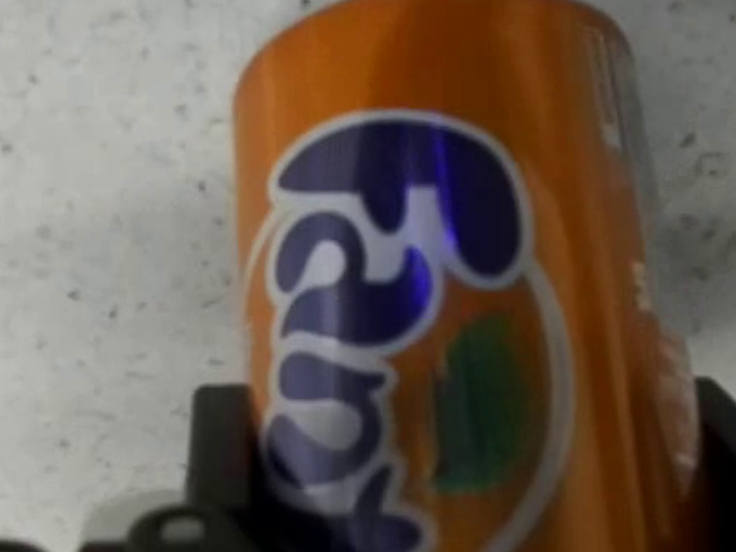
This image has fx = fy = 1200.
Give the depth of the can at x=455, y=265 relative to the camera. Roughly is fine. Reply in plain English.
The can at x=455, y=265 is at a depth of 138mm.
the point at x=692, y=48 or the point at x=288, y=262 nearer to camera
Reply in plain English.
Depth-wise, of the point at x=692, y=48 and the point at x=288, y=262, the nearer is the point at x=288, y=262.
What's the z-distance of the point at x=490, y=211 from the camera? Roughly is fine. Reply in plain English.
The camera's distance to the point at x=490, y=211 comes out to 141mm.
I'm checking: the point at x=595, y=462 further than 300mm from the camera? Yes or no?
no
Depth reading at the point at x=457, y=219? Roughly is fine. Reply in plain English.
The range from the camera to the point at x=457, y=219 is 140mm.
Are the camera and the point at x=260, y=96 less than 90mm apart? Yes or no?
no
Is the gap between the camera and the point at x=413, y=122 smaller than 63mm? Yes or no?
no
